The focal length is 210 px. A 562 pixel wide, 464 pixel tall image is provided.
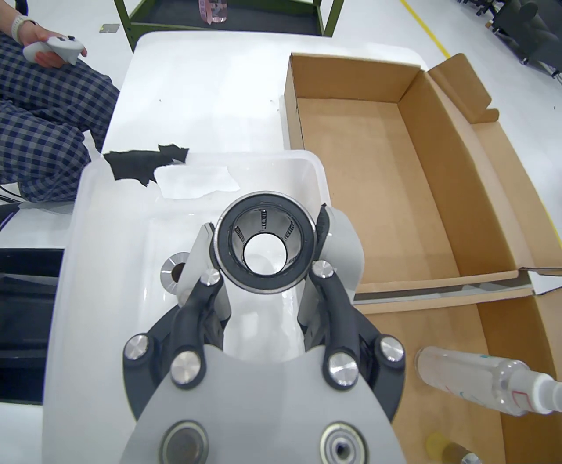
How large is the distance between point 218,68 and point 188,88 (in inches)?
2.74

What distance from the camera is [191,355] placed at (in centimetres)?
5.8

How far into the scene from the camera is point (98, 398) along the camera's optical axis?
15.3 cm

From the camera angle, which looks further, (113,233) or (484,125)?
(484,125)

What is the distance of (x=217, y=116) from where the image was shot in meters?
0.317

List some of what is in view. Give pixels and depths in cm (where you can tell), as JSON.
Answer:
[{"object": "small metal bushing", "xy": [173, 273], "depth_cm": 18.3}, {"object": "bearing sleeve", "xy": [263, 282], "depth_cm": 9.9}, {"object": "clear plastic bin", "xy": [66, 272]}]

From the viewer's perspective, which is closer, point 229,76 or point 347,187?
point 347,187

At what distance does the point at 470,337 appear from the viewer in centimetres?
22.5

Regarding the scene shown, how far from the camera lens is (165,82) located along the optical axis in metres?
0.336

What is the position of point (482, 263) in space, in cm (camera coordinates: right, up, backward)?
(24.2, -4.7, -22.4)

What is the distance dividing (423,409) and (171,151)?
34.6cm

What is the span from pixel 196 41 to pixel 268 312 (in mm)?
489

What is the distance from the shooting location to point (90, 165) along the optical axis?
0.163m

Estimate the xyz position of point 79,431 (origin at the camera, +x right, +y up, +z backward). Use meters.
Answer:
(-0.136, -0.147, -0.127)

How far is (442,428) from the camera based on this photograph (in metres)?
0.190

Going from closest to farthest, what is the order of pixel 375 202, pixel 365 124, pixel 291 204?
pixel 291 204 → pixel 375 202 → pixel 365 124

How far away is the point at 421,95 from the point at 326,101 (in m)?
0.147

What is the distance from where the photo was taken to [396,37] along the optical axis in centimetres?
160.9
